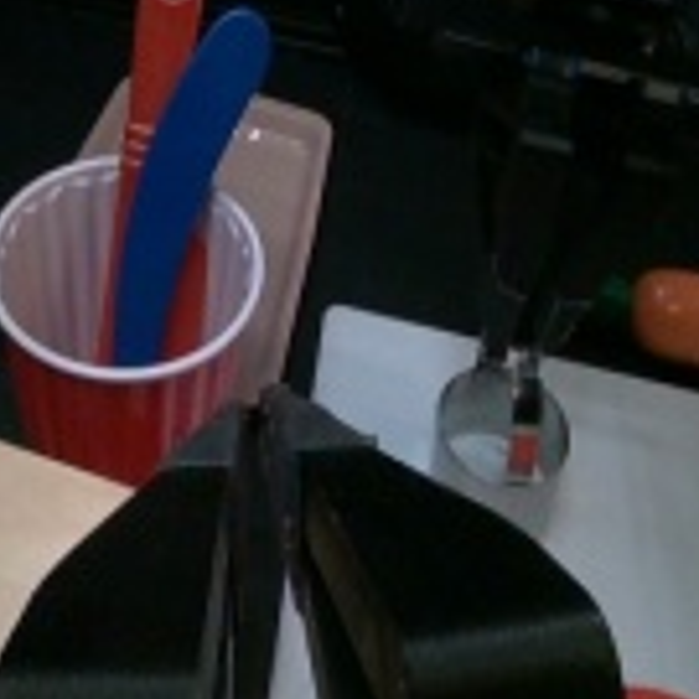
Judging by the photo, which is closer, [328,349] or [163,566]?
[163,566]

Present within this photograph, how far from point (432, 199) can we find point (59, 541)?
33.1 cm

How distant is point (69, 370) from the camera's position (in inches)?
9.50

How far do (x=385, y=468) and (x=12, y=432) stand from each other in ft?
0.93

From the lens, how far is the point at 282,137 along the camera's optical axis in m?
0.51

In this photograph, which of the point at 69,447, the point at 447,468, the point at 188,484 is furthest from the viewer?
the point at 447,468

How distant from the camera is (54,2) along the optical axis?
1.895 ft

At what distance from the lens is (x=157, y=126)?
29.0 centimetres

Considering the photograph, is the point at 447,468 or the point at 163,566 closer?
the point at 163,566

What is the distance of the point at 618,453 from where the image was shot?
1.290 ft

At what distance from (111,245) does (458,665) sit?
0.26m

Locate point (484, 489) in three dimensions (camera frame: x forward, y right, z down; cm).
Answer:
(36.9, 5.8, 4.6)

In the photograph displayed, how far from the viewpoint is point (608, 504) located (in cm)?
37.5

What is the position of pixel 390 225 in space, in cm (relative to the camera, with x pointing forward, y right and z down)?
(47.5, 2.3, -5.4)

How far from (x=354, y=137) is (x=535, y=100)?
0.27 m

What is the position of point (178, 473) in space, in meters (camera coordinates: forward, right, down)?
(0.110, -0.023, 0.013)

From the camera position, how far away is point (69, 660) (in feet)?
0.24

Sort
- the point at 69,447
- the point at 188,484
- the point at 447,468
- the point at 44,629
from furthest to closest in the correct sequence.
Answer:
the point at 447,468
the point at 69,447
the point at 188,484
the point at 44,629

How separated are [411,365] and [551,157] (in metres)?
0.15

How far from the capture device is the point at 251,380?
376mm

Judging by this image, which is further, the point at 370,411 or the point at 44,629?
the point at 370,411

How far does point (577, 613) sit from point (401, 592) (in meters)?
0.02

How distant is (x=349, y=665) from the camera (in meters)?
0.11
